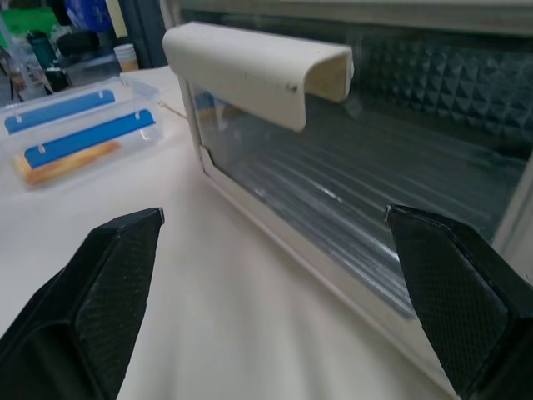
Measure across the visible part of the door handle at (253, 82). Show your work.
Physical size ≈ 4.1 cm
Edges: (249, 111), (261, 32)
Size in pixels = √((261 − 249)² + (111 − 32)²) = 80 px
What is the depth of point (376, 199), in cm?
26.6
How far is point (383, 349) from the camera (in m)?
0.188
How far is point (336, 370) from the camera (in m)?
0.183
